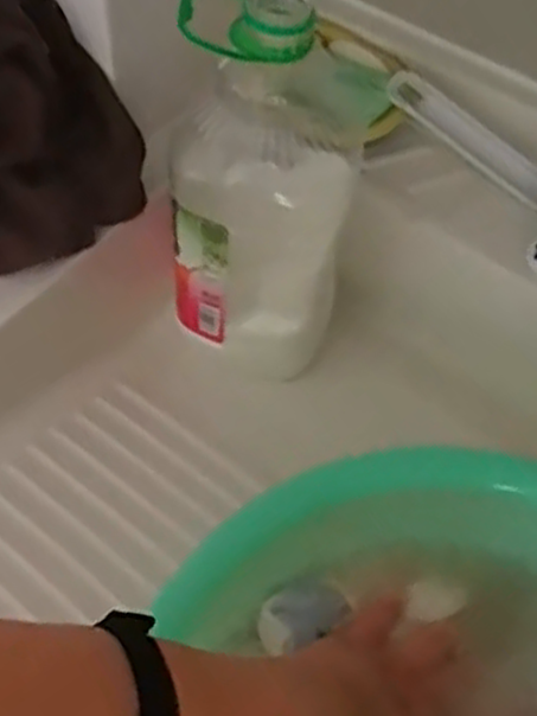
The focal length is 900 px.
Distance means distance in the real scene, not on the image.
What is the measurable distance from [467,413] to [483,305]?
0.265 ft

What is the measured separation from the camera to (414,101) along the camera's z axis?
2.189 ft

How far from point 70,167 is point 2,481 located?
0.698 feet

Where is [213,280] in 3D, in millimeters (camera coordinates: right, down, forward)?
(-37, -52, 606)

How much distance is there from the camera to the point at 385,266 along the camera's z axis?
2.202 ft

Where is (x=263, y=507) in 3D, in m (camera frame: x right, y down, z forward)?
(-0.003, 0.085, 0.514)

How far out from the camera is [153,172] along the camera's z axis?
0.67 meters

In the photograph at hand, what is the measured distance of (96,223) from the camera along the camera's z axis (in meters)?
0.62

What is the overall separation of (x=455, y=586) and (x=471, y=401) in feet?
0.53

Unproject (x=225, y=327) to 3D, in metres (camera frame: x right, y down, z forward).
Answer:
(-0.031, -0.022, 0.650)

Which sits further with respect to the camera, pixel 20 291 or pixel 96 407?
pixel 96 407

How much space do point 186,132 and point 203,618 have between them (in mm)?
287

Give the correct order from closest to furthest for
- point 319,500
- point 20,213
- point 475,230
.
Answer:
1. point 319,500
2. point 20,213
3. point 475,230

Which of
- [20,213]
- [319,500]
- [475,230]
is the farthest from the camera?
[475,230]

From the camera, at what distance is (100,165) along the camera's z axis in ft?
2.00

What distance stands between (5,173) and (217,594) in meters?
0.29

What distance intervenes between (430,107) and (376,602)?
0.36 meters

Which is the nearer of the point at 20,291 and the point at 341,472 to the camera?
the point at 341,472

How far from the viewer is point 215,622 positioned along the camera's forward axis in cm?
50.3

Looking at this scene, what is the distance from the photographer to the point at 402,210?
2.170ft

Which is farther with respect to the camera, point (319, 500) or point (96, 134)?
point (96, 134)

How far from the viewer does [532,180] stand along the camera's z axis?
25.54 inches

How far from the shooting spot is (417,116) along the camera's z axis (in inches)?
26.51
